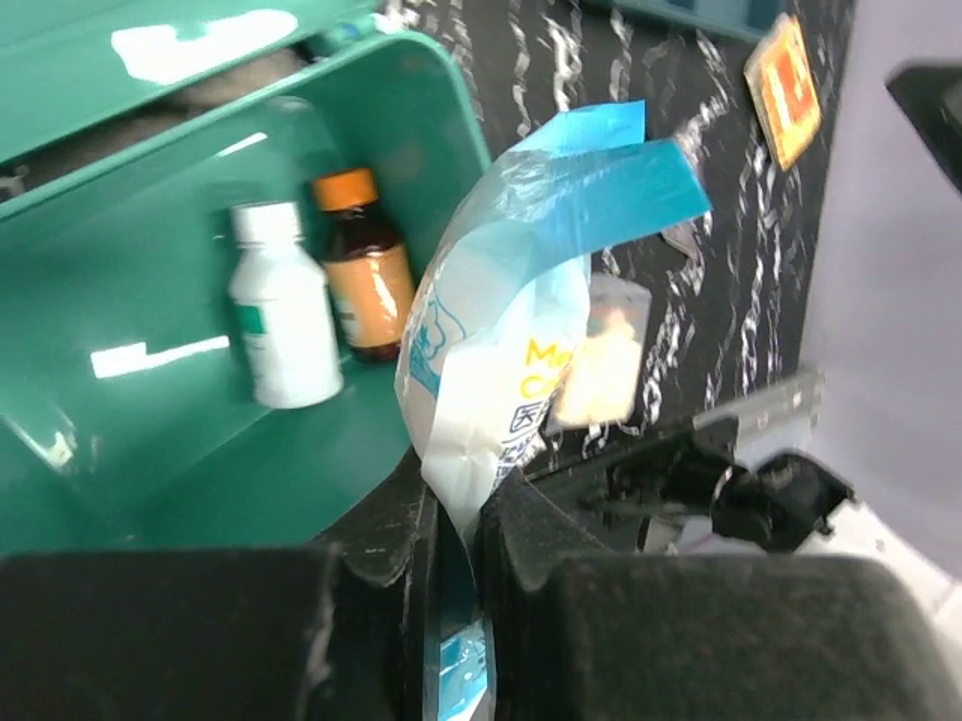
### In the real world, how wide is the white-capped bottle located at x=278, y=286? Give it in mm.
Just about 43 millimetres.

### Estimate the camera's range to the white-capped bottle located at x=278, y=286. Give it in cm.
About 27.8 centimetres from the camera.

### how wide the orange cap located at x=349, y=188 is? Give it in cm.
1.7 centimetres, roughly.

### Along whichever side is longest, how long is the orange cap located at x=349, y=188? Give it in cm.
Maybe 3.0 centimetres.

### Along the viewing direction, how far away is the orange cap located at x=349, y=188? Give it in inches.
About 11.5 inches from the camera.

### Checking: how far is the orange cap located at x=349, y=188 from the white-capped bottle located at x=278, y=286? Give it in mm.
Somewhere around 60 millimetres.

